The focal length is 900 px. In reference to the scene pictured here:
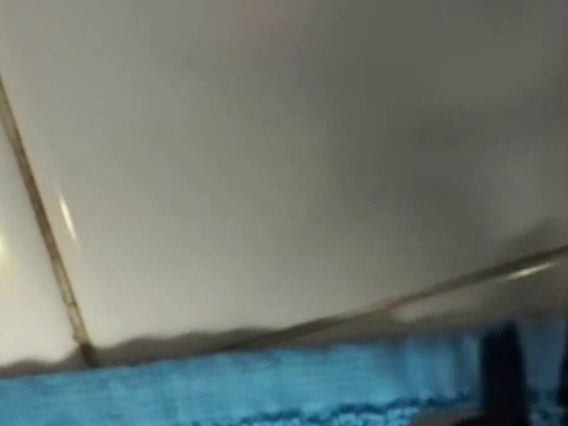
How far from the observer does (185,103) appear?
164 mm

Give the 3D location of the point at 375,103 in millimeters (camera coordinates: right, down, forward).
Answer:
(17, -20, 165)

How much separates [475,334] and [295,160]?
4.7 centimetres

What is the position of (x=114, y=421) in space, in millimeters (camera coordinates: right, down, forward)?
(-30, 38, 163)

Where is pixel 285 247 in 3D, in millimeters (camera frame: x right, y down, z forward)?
(1, 7, 166)

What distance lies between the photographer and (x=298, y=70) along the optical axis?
16.4 cm

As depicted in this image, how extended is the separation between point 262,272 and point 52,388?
4.3 centimetres

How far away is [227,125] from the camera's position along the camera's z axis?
0.16 metres

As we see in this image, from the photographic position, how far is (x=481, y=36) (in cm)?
16.5

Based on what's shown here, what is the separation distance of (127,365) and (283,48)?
0.208ft

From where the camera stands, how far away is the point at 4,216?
0.16m

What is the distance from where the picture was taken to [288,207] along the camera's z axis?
16.5 cm

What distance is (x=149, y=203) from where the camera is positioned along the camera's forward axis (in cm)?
16.5

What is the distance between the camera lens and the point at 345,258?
16.6 centimetres

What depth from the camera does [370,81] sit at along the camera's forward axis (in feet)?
0.54
